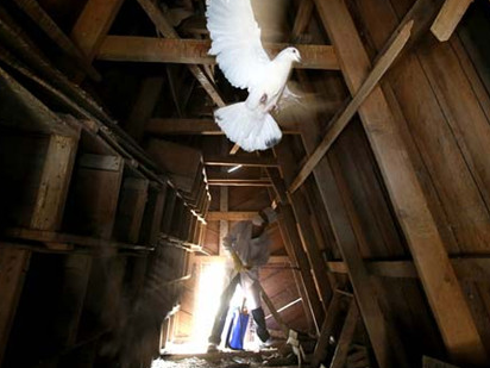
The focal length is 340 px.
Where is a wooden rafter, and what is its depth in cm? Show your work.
Position in the image: (199, 50)
Endpoints: (101, 48), (334, 57)
Span in pixels = sqrt((334 - 101)**2 + (57 - 48)**2) = 233 px
Real span ~ 147.1 cm
Distance = focal length * real span / span in pixels = 340 * 147.1 / 233 = 214.7 cm
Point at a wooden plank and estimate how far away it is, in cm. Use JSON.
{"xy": [397, 170], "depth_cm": 175.0}
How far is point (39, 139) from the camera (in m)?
1.547
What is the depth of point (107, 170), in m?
1.960
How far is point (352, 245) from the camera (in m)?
2.647
